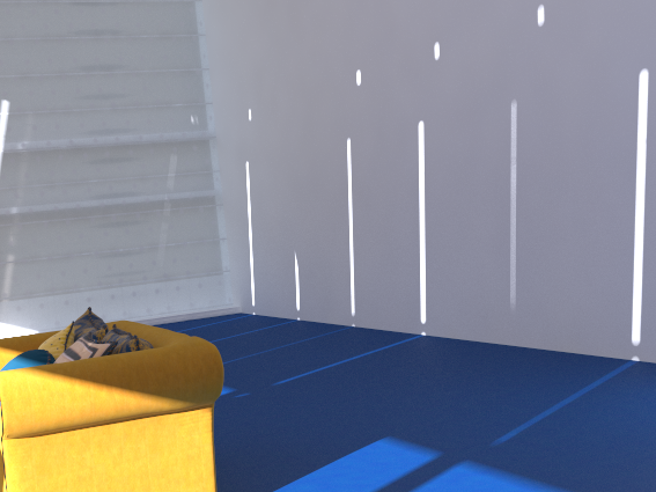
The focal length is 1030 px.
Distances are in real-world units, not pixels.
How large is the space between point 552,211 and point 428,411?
261 centimetres

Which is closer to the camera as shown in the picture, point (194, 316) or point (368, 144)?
point (368, 144)

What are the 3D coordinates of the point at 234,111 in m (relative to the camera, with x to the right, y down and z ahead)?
(-1.33, -1.89, 14.47)

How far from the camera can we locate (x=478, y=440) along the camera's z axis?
578 cm

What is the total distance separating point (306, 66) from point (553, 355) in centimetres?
535

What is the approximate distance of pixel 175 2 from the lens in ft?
49.0

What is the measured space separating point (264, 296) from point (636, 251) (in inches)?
284

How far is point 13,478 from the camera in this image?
14.1 feet

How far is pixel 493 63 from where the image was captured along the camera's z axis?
358 inches

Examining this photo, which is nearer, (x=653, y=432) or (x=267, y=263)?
(x=653, y=432)

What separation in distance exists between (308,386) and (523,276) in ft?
7.31

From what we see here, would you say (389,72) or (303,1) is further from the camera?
(303,1)

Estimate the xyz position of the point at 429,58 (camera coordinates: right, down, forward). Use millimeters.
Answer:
(972, -1798, 9965)

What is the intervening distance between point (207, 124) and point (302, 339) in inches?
201

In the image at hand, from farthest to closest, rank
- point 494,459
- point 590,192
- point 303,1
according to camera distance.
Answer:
point 303,1
point 590,192
point 494,459

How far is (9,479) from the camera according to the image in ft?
14.1

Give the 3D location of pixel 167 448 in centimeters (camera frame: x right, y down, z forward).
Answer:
(-72, 91, 457)

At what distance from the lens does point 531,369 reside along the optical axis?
791 centimetres

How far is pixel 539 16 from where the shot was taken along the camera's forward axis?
8483 mm

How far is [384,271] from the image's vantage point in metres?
11.2

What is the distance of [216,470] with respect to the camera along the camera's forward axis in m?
5.63

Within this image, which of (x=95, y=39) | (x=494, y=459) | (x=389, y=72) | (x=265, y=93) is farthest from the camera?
(x=95, y=39)

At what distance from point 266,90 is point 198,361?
9.27m
